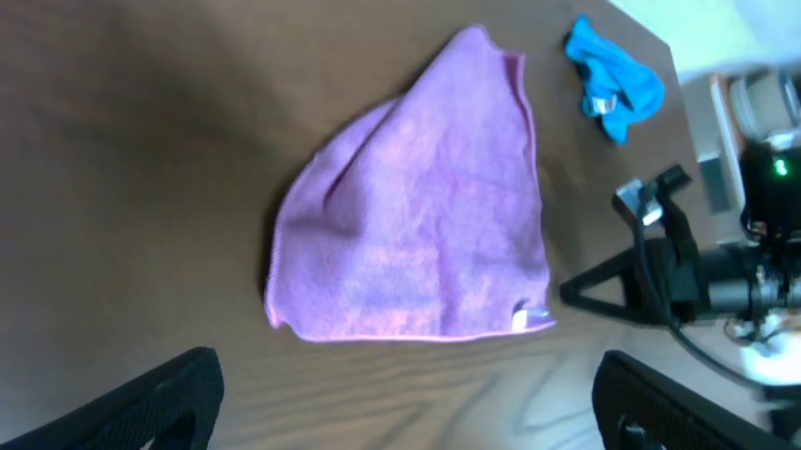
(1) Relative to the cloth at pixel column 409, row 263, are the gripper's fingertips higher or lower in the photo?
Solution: lower
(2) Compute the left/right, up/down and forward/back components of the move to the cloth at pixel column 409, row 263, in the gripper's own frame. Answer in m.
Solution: 0.005 meters to the right / 0.090 meters down / 0.196 meters forward
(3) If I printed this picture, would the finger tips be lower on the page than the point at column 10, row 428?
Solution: no
